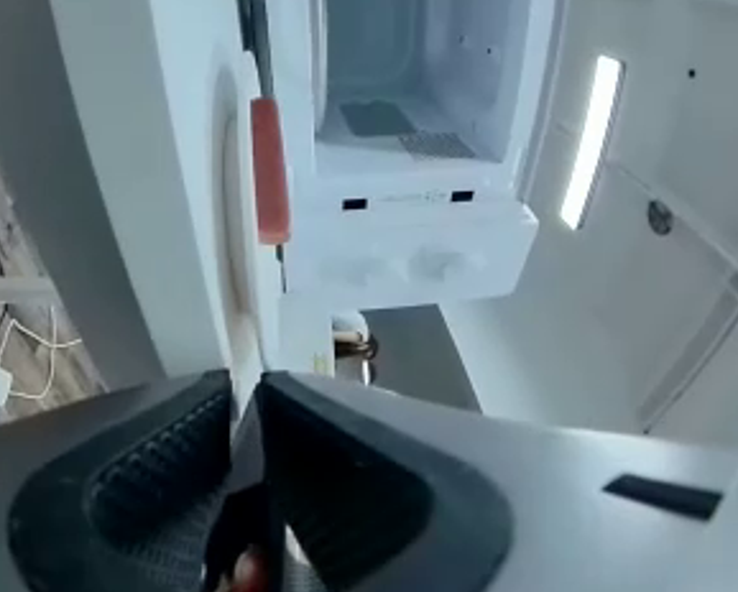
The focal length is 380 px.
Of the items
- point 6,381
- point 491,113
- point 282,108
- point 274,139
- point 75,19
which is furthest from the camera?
point 6,381

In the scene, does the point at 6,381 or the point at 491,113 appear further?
the point at 6,381

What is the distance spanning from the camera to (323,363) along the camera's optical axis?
10.53 inches

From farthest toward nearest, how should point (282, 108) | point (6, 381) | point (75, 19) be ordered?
point (6, 381)
point (282, 108)
point (75, 19)

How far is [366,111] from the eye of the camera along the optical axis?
0.426m

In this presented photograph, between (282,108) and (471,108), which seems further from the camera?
(471,108)

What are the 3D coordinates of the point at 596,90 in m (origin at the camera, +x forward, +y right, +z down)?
(2.238, 1.553, -1.196)

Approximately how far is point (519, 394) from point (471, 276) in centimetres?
316.5

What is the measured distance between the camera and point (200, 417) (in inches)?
3.61

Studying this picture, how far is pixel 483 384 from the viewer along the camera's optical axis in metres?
3.263

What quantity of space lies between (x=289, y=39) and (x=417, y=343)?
10.880 feet

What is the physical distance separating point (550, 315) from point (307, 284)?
11.702ft

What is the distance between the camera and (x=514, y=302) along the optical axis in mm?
3625

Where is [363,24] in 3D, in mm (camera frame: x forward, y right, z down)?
(431, 13, -351)

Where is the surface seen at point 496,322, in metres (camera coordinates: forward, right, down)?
(3.528, 1.102, 0.251)

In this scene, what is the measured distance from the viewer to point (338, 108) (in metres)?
0.429

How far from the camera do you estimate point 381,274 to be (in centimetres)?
36.0

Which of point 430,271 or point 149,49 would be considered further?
point 430,271

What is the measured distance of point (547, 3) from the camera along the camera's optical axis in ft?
0.802

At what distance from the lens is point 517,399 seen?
3214 millimetres

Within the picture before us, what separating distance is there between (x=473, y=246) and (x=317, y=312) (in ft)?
0.538

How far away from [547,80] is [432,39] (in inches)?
8.50

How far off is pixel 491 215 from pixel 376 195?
0.111 metres
